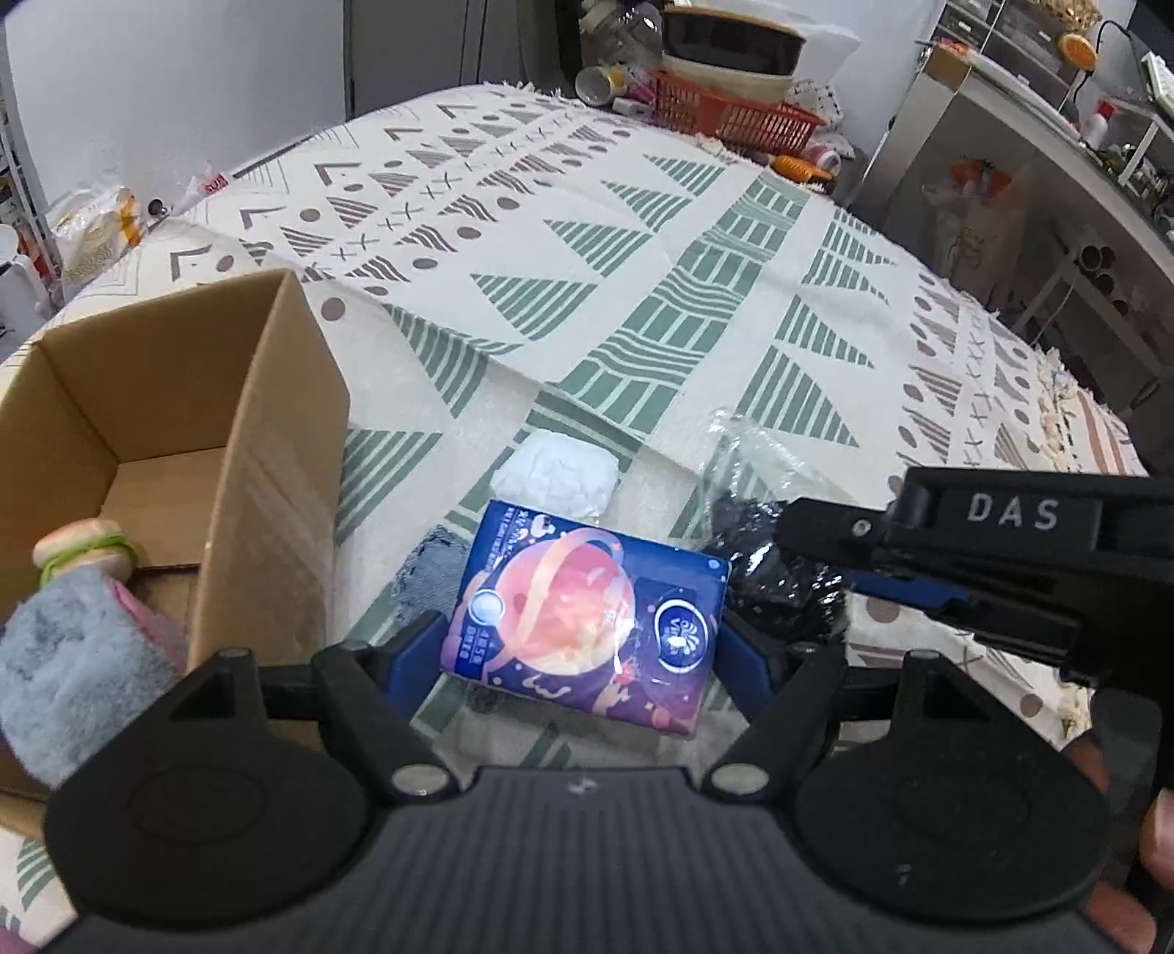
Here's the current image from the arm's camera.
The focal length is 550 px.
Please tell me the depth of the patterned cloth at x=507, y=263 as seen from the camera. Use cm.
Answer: 33.8cm
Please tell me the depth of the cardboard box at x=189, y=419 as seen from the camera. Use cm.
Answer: 21.6cm
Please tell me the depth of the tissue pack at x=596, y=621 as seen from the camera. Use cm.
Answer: 13.1cm
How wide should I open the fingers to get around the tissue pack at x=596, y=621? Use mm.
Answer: 45mm
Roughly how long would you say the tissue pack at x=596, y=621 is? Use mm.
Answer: 64mm
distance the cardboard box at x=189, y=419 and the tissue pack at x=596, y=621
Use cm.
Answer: 22.3cm
